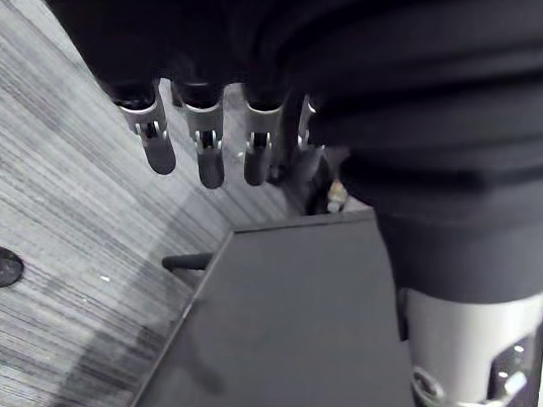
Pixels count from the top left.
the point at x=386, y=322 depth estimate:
0.243 metres
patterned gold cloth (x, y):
Not in frame
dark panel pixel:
x=284, y=345
